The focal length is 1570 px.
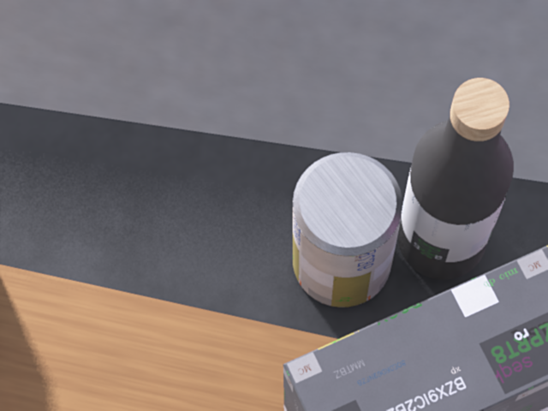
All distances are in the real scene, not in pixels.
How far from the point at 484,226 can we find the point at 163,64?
0.667 metres

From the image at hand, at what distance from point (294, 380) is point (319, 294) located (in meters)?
0.222

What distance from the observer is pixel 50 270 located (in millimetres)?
1058

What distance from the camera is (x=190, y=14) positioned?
57.02 inches

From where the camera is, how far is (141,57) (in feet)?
5.114

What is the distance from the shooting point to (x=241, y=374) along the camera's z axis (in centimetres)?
103.3

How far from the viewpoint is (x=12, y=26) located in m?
1.538

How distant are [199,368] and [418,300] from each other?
15.2 centimetres

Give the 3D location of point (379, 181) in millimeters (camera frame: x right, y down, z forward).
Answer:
(64, -15, 947)

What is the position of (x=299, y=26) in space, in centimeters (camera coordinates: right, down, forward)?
(2.3, -16.3, 143.5)

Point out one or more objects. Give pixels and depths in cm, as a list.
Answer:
- can (345, 229): 93.7 cm

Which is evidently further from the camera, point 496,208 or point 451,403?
point 496,208

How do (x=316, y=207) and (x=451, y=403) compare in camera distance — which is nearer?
(x=451, y=403)

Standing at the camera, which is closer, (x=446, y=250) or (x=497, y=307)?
(x=497, y=307)

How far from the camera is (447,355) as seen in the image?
2.663ft

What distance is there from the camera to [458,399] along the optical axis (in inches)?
31.65

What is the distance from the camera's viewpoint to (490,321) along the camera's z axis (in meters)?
0.817

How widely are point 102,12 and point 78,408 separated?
1.796 ft
